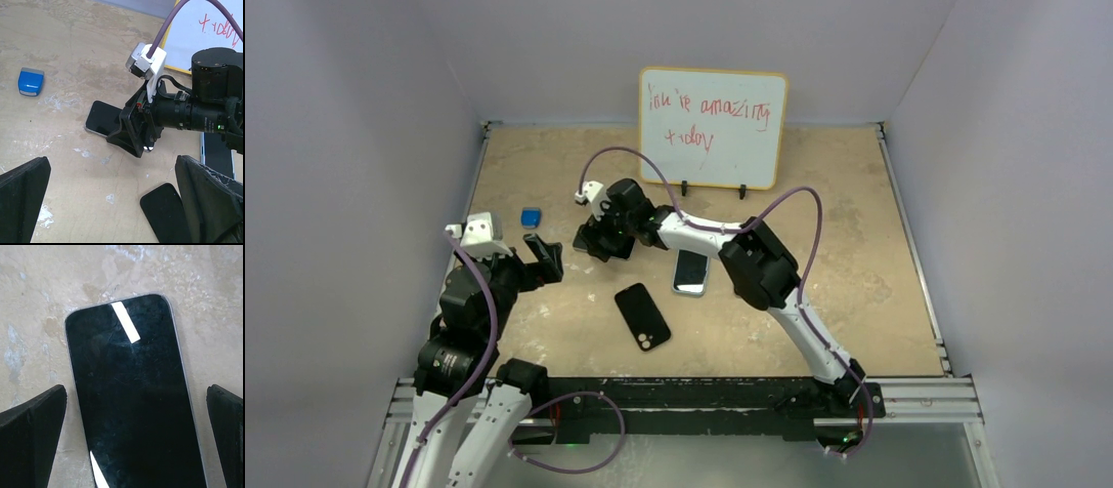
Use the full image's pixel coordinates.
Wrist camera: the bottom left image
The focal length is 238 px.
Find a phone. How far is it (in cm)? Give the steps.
Location: (127, 355)
Endpoints: (80, 412), (187, 390)
Span in pixels = √((187 − 80)² + (412 − 390)²) = 109 px
True span ≈ 6.9 cm
Distance from the camera = focal length × true span / span in pixels = 238 × 6.9 / 109 = 15.1 cm
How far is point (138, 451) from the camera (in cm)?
14.9
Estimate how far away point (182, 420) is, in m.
0.148
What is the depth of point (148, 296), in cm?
15.1
